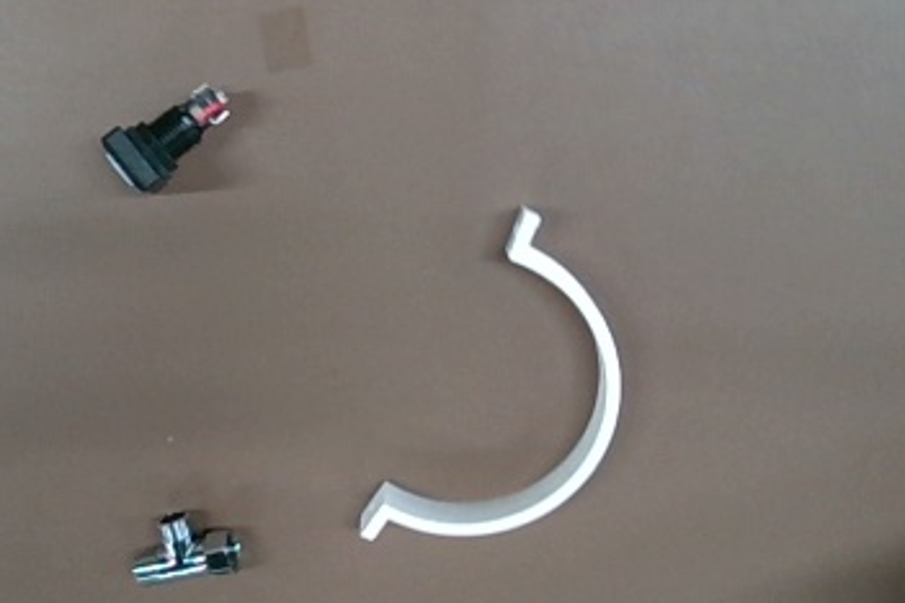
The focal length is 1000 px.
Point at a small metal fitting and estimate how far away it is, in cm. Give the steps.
Location: (189, 552)
Edges: (180, 513), (189, 576)
Span in the image = √((189 − 180)² + (576 − 513)²) = 64 px
Actual span ≈ 3.7 cm
Depth = focal length × actual span ÷ span in the image = 1000 × 3.7 ÷ 64 = 57.8 cm
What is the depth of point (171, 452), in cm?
55.7
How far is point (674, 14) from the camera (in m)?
0.480
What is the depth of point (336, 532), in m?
0.558
